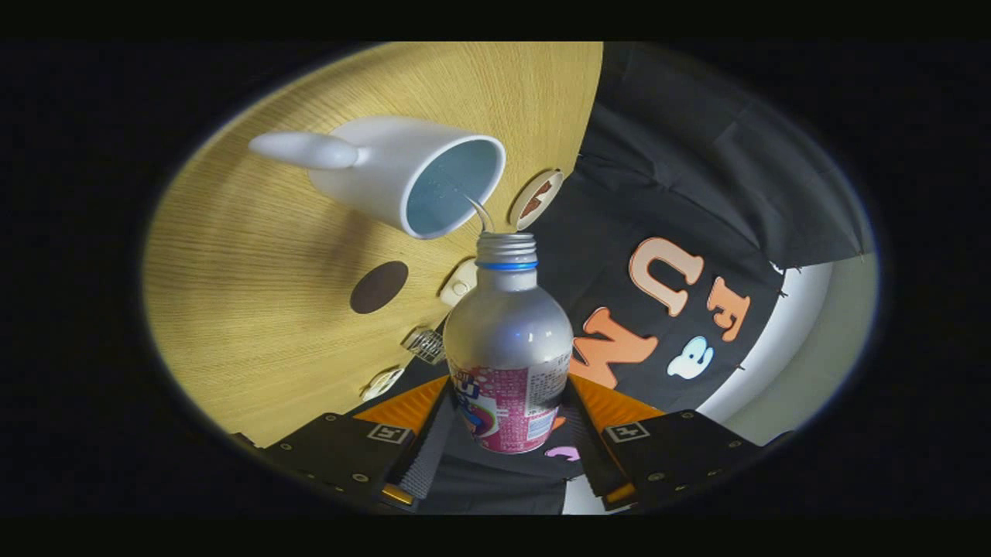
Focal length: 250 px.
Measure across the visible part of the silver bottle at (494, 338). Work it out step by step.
Actual size ~ 6.3 cm
Edges: (444, 327), (570, 355)
Size in pixels = sqrt((570 - 444)**2 + (355 - 327)**2) = 129 px
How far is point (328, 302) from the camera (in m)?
0.231
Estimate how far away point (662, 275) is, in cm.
74.8
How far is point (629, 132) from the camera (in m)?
0.640
